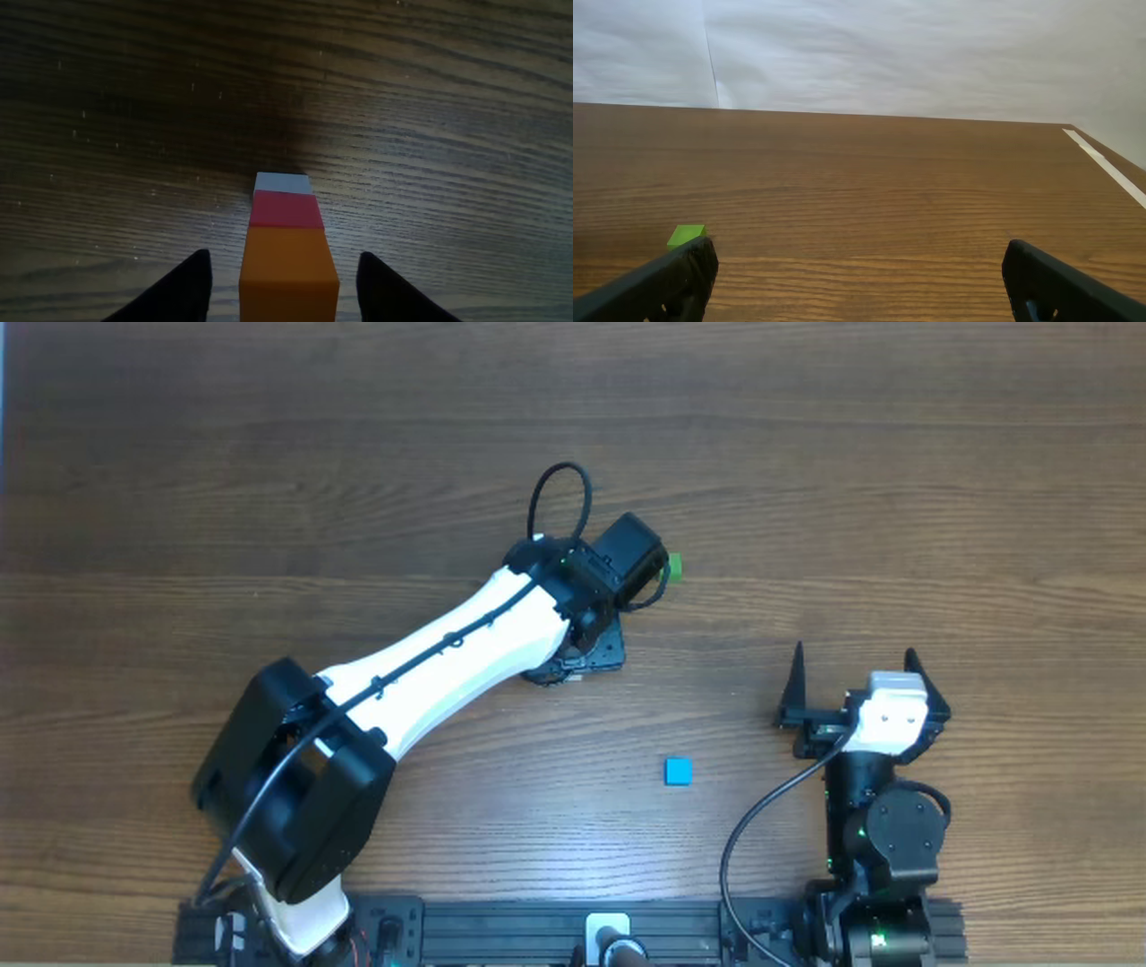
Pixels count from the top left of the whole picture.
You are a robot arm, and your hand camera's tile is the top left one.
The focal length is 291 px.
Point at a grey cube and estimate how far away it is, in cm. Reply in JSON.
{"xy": [282, 183], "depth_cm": 13.5}
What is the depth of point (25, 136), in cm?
14.0
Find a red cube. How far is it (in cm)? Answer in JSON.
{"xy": [284, 208], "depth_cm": 10.9}
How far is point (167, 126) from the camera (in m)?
0.14
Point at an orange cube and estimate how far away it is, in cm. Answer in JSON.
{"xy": [286, 267], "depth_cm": 7.8}
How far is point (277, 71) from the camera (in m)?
0.13
